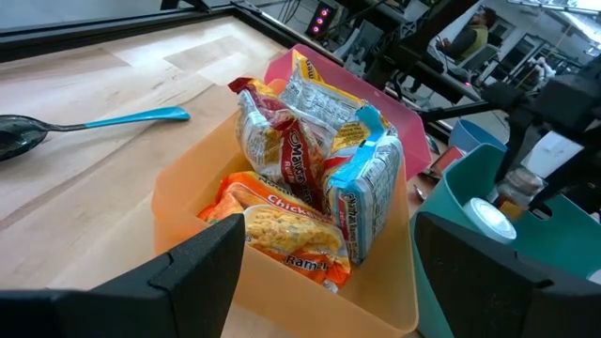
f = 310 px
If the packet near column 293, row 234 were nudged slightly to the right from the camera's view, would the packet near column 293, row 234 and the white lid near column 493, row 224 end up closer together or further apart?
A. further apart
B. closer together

B.

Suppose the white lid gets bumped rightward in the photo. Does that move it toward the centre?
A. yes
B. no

B.

